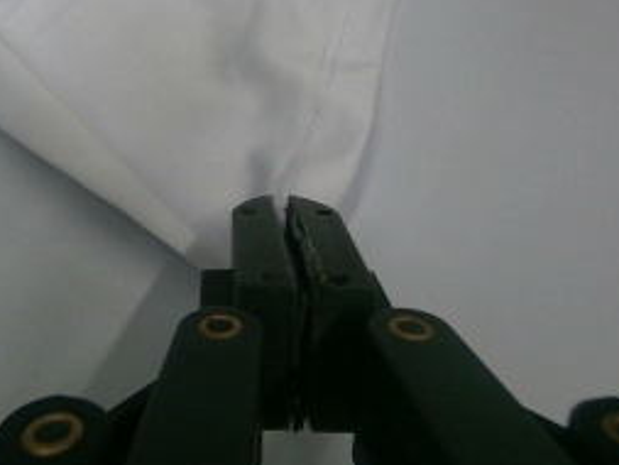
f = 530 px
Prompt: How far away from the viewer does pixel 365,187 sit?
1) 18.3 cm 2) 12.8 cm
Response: 2

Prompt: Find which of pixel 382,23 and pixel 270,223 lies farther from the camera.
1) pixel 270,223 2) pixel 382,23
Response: 2

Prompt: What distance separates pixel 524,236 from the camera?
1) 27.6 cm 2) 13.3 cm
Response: 2

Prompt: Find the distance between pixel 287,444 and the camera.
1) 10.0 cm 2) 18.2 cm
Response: 1

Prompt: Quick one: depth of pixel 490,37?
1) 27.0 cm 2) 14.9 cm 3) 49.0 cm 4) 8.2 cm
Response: 2

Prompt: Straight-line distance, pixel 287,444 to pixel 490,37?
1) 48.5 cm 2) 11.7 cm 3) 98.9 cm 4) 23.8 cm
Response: 2

